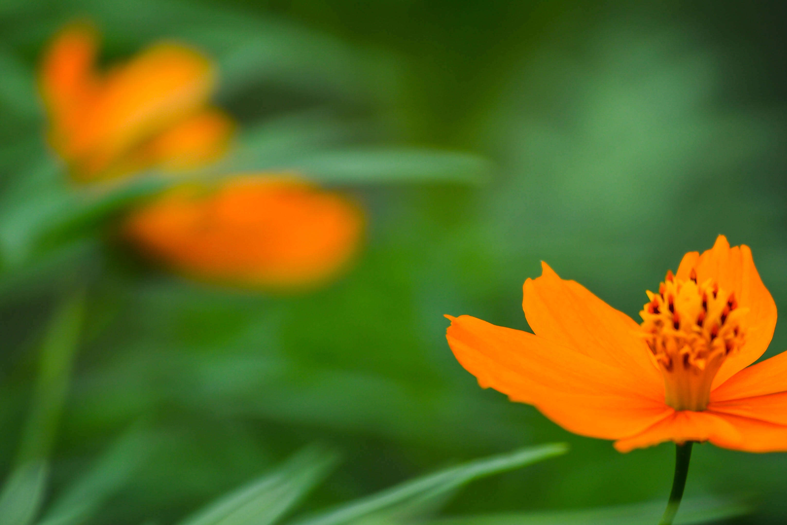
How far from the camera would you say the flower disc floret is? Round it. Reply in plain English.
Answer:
It's 5 in away.
